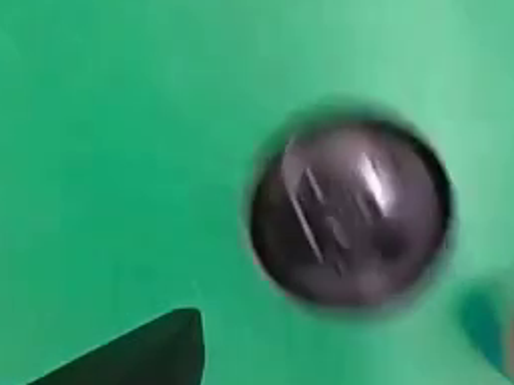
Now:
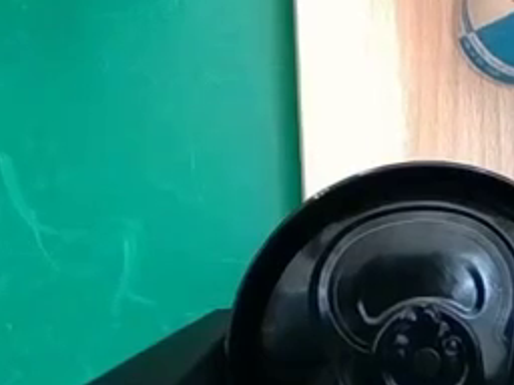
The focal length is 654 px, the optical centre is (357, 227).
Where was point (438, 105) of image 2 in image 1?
out of view
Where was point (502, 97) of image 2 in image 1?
out of view
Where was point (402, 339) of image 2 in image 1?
moved
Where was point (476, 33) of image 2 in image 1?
out of view
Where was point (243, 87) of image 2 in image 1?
out of view
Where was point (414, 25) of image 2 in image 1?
out of view
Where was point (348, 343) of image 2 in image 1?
moved
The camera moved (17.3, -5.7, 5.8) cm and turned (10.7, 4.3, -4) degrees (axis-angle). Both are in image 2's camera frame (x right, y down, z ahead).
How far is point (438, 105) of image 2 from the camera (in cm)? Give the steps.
Same point in image 1: out of view, so can't triangulate
Depth by eye ≈ 27.3 cm
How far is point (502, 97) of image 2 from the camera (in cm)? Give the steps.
Same point in image 1: out of view, so can't triangulate
Depth by eye ≈ 27.8 cm
